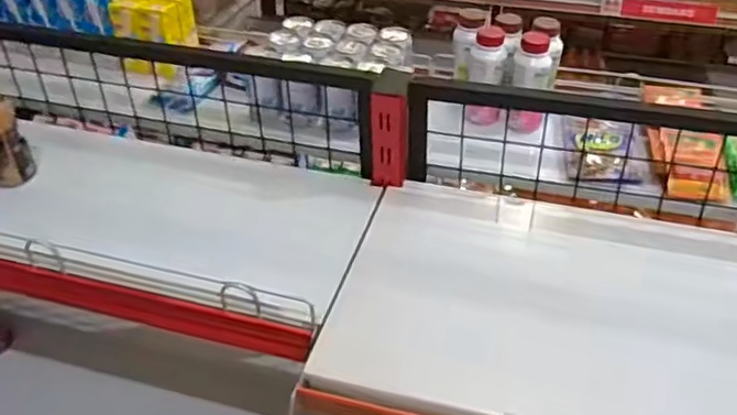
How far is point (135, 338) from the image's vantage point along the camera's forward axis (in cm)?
113.5

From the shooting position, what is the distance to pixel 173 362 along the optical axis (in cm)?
115.9

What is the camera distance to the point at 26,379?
1067mm

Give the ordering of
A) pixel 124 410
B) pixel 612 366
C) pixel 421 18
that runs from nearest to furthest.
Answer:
1. pixel 612 366
2. pixel 124 410
3. pixel 421 18

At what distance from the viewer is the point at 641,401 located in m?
0.723

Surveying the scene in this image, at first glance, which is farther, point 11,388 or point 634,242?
point 11,388

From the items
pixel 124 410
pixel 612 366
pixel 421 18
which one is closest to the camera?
pixel 612 366

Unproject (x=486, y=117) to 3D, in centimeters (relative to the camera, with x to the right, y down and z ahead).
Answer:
(17.7, -13.4, 93.1)

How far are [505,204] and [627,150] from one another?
18.8 centimetres

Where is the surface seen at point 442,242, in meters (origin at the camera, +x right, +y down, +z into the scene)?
(0.095, 0.041, 0.807)

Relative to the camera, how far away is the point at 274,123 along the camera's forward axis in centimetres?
96.6

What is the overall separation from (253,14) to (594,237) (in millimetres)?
1976

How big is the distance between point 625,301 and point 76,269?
629mm

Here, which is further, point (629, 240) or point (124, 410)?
point (124, 410)

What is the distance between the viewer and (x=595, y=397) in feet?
2.433

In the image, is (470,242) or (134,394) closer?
(470,242)

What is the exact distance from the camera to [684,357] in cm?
70.8

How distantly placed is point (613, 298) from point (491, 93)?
28.4 cm

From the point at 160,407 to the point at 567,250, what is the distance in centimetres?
78.6

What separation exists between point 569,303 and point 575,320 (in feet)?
0.070

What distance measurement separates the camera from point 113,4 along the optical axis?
102.6cm

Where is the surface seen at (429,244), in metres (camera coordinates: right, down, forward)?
(0.078, 0.043, 0.803)

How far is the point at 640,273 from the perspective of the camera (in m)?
0.766
